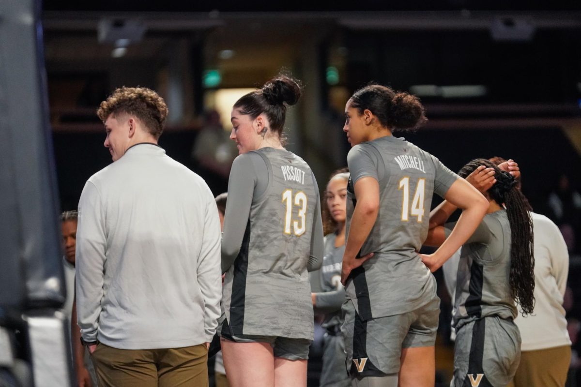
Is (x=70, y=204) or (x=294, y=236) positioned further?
(x=70, y=204)

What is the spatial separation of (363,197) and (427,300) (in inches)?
20.2

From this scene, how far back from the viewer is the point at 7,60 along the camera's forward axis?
2.95 meters

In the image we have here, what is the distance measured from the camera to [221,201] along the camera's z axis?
766cm

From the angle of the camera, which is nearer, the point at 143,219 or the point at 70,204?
the point at 143,219

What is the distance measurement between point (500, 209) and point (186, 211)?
6.44 ft

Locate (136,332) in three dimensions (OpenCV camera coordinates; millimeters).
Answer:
(-500, 453, 4781)

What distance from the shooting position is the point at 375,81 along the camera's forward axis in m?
15.0

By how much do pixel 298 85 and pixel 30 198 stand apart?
10.1 feet

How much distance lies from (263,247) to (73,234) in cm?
220

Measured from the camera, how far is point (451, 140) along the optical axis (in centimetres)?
1492

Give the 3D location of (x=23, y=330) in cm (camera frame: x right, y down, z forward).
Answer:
(-52, 27, 287)

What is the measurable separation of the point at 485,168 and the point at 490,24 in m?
7.94

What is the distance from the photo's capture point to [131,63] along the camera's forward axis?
48.3ft

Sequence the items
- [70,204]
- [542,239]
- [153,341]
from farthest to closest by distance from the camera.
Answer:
[70,204] > [542,239] > [153,341]

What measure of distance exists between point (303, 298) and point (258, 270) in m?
0.24

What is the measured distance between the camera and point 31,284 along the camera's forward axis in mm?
2898

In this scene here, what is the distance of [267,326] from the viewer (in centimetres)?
523

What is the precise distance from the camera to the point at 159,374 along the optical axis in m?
4.98

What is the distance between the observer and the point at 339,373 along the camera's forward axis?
726cm

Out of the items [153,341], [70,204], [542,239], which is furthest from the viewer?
[70,204]

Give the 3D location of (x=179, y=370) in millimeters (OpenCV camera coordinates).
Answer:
(-376, 600, 4969)

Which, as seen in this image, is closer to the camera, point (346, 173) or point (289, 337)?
point (289, 337)
